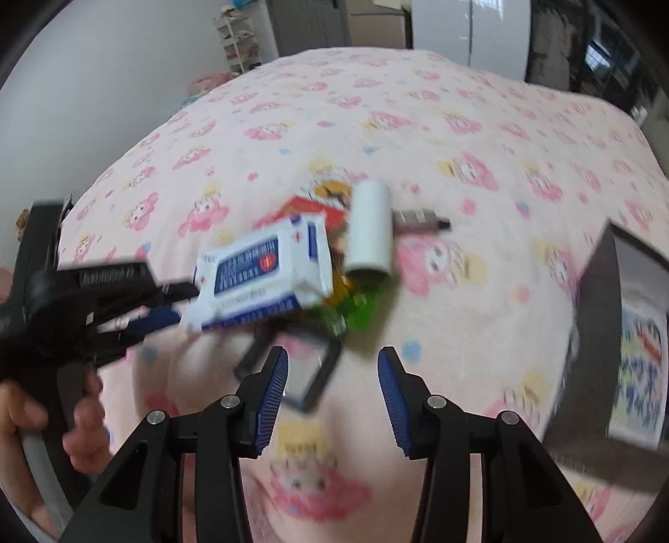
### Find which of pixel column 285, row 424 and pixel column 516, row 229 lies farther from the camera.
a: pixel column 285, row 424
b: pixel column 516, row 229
b: pixel column 516, row 229

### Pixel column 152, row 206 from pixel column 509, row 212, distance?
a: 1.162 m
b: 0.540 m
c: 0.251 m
b: 0.540 m

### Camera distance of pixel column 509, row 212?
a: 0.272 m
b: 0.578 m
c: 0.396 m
a: 0.272 m

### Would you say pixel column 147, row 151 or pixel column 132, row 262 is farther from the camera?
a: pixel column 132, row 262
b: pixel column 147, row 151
b: pixel column 147, row 151

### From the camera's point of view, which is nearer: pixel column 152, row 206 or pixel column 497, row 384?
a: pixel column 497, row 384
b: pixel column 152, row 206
a: pixel column 497, row 384

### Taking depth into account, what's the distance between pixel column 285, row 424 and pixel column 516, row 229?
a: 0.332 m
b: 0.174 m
a: 0.332 m

